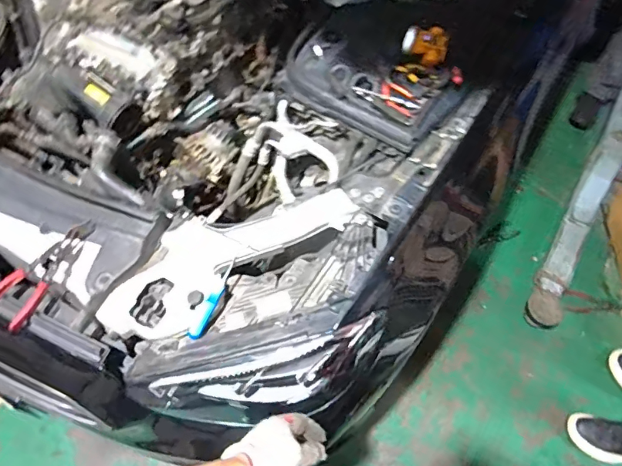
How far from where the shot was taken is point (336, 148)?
3.217 ft

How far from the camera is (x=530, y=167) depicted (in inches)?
70.52

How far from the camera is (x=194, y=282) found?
86.2 centimetres

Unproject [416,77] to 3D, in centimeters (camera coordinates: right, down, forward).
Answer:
(21.4, -31.4, 93.5)

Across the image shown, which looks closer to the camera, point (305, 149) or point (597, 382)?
point (305, 149)

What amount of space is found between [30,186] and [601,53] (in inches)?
82.30

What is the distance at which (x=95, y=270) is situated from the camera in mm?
880

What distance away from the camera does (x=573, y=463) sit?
53.74 inches

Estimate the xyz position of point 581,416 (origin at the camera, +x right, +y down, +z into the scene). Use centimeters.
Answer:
(79.6, 54.1, 133.7)

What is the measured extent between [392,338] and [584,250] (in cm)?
103.8

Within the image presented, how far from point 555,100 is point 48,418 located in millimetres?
2308

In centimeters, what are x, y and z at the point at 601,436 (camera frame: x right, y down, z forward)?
(84.0, 58.9, 131.0)

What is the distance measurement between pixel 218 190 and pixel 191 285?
402 mm

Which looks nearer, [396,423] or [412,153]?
[412,153]

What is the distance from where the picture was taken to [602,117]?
1903mm

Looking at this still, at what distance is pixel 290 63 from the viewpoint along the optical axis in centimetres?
98.5

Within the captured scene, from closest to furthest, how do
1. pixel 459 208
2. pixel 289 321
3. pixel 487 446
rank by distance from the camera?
pixel 289 321, pixel 459 208, pixel 487 446

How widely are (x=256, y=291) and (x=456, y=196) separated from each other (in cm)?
42.5

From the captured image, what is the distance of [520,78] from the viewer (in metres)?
0.981

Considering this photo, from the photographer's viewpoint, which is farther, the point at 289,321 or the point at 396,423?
the point at 396,423

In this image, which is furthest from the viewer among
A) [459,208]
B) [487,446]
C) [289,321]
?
[487,446]

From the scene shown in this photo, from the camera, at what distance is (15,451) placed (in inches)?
55.17

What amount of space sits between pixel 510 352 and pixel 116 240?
1.303 m
